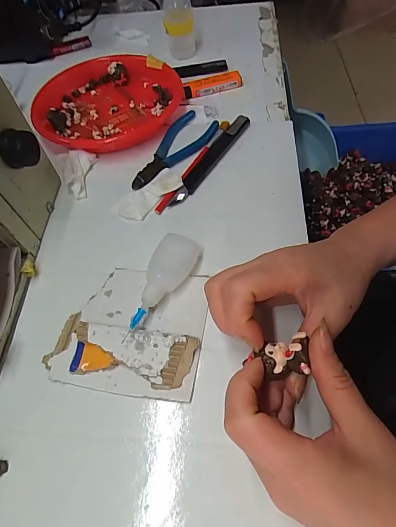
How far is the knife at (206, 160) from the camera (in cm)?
36.5
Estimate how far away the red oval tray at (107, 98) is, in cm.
41.7
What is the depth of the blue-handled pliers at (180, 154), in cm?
38.1
